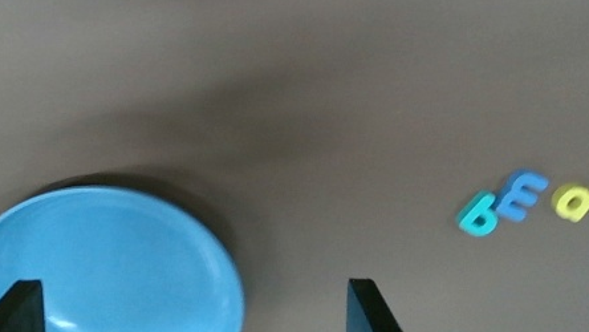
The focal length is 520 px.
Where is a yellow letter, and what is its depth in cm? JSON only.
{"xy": [573, 201], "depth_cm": 37.1}
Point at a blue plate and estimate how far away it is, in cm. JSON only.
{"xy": [104, 296], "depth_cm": 38.5}
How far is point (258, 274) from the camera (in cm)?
38.6
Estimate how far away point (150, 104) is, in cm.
33.7
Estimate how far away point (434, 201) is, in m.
0.368
